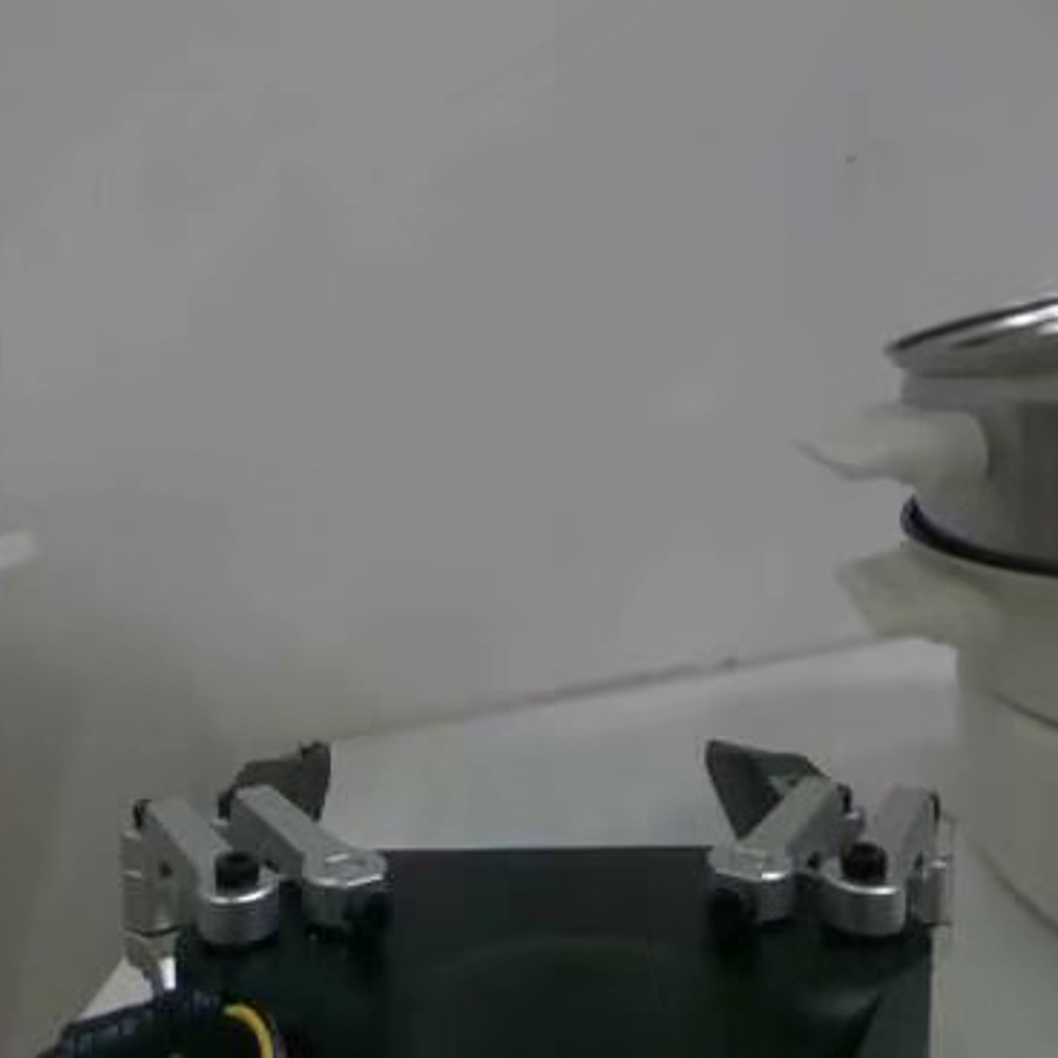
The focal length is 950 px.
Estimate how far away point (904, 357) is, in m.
0.356
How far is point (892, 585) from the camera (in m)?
0.357
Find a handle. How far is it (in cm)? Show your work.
Position in the image: (918, 447)
Edge pixels: (822, 434), (987, 455)
Apparent size = sqrt((987 - 822)**2 + (455 - 434)**2) = 166 px
Real size ~ 5.8 cm
Depth = focal length * real size / apparent size = 950 * 5.8 / 166 = 33.2 cm
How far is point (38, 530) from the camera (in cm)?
72.4
